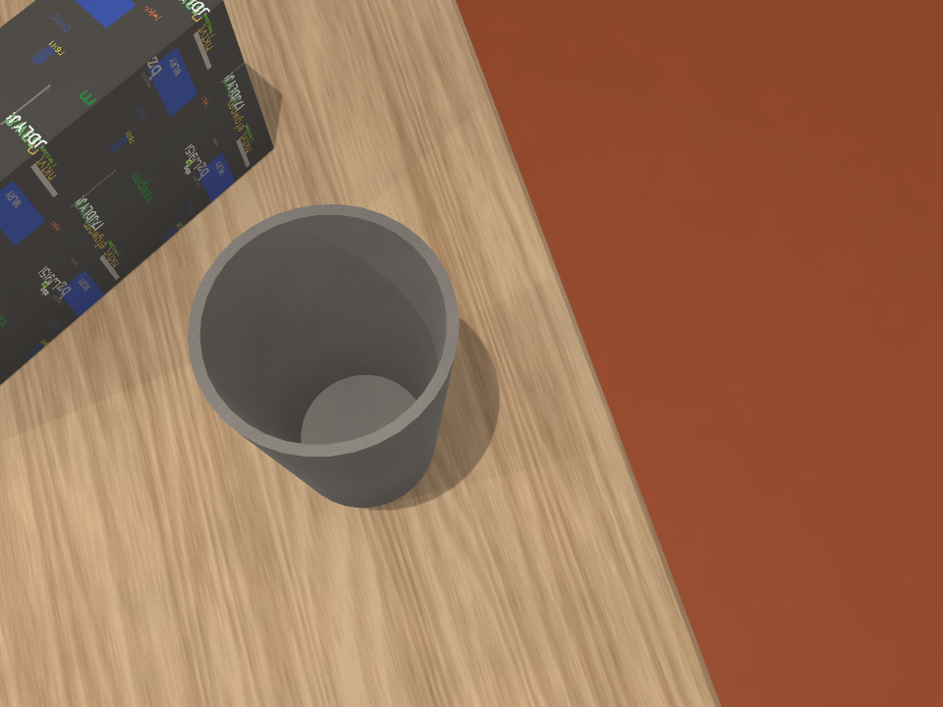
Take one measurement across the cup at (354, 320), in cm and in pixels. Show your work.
True size ≈ 6.6 cm
Edge pixels: (258, 448), (418, 236)
Apparent size = √((418 - 258)² + (448 - 236)²) = 266 px
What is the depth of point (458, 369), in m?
0.384
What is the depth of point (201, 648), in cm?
35.4
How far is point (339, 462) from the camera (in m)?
0.280
